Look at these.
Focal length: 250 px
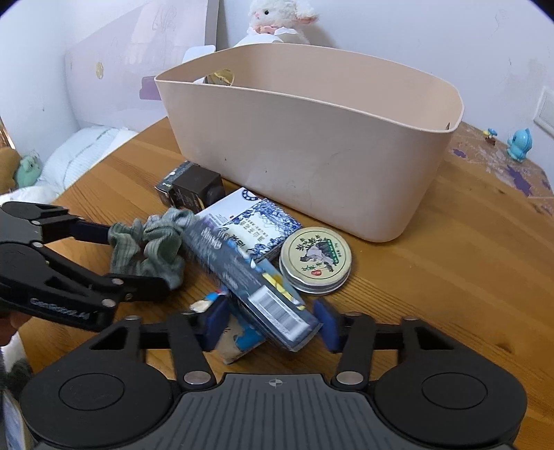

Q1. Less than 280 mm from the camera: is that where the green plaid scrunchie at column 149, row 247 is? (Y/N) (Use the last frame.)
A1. Y

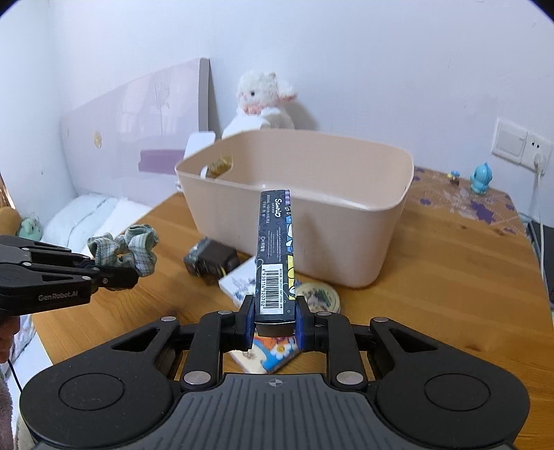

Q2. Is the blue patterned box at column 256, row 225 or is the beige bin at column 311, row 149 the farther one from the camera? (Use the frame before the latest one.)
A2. The blue patterned box

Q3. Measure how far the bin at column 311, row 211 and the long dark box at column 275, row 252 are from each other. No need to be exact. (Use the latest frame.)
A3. Approximately 98 mm

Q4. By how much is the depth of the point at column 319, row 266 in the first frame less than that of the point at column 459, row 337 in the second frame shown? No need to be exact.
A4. 36 mm

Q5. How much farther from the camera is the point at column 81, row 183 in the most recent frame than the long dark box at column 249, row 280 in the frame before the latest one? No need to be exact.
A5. 1211 mm

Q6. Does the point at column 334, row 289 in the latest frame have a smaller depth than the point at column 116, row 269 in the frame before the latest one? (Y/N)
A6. N

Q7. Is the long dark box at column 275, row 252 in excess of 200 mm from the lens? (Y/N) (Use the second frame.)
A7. N

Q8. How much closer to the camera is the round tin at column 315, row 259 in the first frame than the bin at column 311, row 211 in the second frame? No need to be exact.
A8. 47 mm

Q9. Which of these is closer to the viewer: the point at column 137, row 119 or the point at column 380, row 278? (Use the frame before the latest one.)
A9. The point at column 380, row 278

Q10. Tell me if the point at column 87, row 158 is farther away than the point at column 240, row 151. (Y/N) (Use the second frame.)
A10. Y

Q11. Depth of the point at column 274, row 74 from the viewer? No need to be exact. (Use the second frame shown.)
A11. Approximately 524 mm

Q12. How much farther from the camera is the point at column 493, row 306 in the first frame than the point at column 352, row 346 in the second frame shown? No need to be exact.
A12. 95 mm

